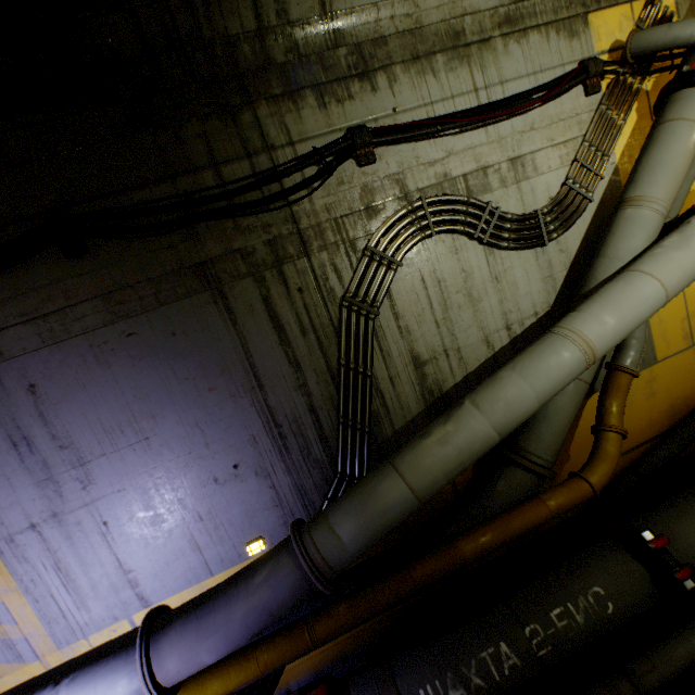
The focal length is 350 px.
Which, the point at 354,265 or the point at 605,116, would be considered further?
the point at 605,116

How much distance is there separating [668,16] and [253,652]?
829 centimetres

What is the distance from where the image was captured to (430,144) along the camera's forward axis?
12.8ft

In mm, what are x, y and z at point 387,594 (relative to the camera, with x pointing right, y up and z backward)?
(359, -2238, -3148)

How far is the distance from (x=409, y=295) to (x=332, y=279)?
3.02ft

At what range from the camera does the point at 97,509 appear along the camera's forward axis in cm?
357

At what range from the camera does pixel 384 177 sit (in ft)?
12.5

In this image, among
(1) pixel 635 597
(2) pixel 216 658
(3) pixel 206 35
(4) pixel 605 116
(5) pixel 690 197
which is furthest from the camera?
(5) pixel 690 197

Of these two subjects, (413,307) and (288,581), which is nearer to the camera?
(288,581)

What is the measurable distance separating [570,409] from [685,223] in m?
2.22

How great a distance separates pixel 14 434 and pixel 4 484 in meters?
0.51

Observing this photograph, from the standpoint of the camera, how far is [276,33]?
3.38 m

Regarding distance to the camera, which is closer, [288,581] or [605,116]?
[288,581]

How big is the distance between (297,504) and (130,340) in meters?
2.51

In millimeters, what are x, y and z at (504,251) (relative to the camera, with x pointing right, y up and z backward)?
(1902, 1165, -4211)

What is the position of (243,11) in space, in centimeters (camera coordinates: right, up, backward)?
(-95, 307, -317)

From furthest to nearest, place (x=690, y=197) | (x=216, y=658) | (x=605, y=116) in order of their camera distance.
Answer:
(x=690, y=197) → (x=605, y=116) → (x=216, y=658)

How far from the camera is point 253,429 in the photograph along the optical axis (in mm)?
3811

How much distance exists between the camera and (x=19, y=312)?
3.24m

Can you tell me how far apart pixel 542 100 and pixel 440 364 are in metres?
3.26

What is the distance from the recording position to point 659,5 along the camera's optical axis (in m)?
4.20

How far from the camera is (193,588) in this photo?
386 centimetres

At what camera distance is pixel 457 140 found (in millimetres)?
3947
